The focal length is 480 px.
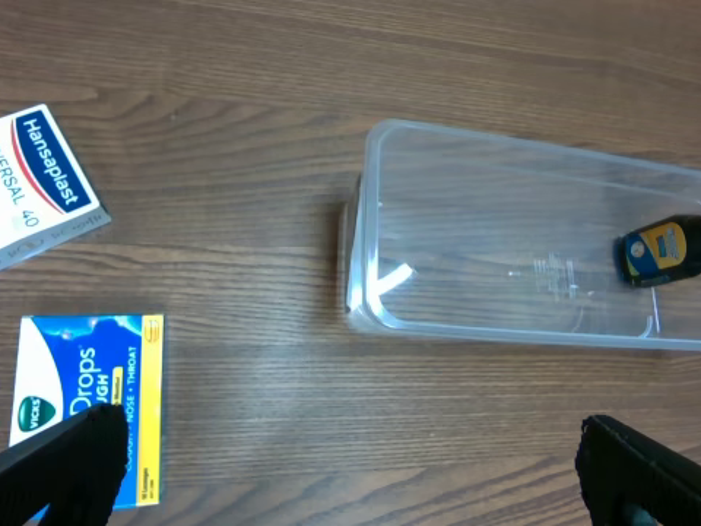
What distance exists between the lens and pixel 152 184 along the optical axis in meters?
0.346

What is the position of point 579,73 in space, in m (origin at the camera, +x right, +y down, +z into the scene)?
(0.235, -0.195, 0.485)

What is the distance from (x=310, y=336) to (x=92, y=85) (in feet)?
0.817

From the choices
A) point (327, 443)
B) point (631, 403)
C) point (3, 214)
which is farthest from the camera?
point (631, 403)

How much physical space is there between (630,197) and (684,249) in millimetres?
56

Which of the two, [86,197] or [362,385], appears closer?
[86,197]

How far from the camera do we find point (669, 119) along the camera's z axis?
503 millimetres

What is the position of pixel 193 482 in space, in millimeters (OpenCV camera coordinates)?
(-101, 142, 304)

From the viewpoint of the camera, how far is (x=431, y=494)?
34.0 cm

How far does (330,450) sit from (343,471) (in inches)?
0.66

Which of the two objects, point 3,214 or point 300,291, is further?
point 300,291

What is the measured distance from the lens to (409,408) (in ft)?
1.154

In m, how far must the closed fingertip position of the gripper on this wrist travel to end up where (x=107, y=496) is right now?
0.046

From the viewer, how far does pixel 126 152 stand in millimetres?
347

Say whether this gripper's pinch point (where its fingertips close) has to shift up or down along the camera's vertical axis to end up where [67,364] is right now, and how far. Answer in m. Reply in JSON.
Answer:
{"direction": "down", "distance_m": 0.026}

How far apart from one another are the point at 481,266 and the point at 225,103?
0.811ft

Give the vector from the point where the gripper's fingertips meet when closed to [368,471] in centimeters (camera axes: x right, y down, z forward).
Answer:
(1.4, 11.3, 23.8)

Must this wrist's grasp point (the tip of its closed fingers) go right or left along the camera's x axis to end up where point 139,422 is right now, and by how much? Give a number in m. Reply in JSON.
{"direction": "left", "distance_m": 0.125}

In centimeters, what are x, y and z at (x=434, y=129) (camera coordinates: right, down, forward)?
(5.2, -8.3, 29.3)

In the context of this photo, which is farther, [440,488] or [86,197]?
[440,488]

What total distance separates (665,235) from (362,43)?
0.304 meters

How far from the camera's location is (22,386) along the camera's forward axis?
0.887 ft

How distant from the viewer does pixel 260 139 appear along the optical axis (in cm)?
37.7

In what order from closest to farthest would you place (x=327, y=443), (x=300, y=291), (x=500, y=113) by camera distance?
1. (x=327, y=443)
2. (x=300, y=291)
3. (x=500, y=113)

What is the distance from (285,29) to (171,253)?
0.721 ft

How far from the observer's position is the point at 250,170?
1.207 ft

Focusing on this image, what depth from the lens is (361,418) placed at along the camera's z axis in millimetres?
341
